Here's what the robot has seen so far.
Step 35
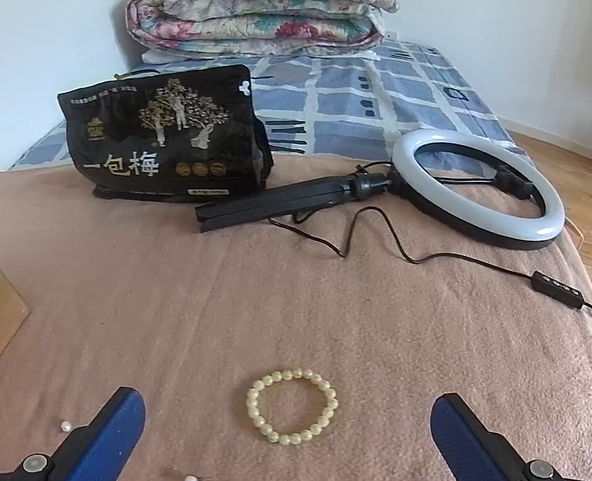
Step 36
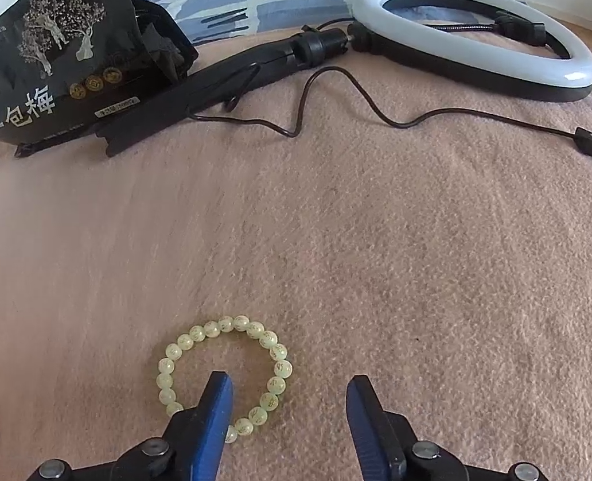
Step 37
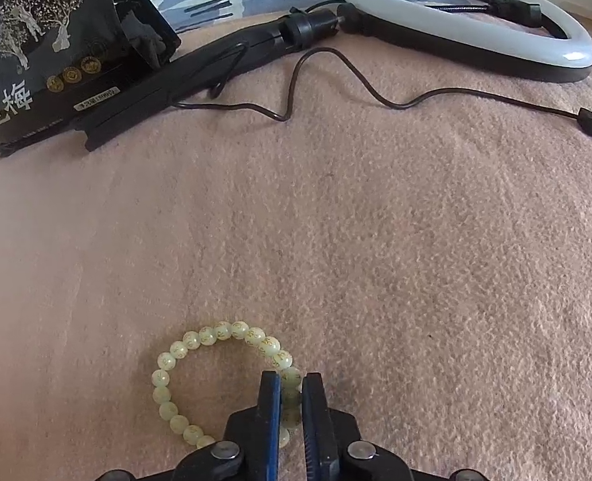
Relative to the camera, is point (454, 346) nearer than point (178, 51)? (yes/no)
yes
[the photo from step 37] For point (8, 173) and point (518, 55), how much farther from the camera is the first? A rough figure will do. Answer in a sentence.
My estimate is 7 centimetres.
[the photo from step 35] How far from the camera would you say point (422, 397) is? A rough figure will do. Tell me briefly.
Depth: 23 centimetres.
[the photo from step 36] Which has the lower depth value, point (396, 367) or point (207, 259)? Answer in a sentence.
It looks like point (396, 367) is nearer.
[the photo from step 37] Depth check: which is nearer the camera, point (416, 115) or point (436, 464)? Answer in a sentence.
Point (436, 464) sits closer.
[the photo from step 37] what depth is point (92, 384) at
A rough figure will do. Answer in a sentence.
Its depth is about 14 centimetres.
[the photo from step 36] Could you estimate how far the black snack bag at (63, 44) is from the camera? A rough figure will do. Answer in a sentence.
The depth is 20 centimetres.
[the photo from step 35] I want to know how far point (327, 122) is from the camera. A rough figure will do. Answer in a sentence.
I'd estimate 57 centimetres.
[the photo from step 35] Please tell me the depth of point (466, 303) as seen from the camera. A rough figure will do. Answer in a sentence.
It's roughly 29 centimetres from the lens.
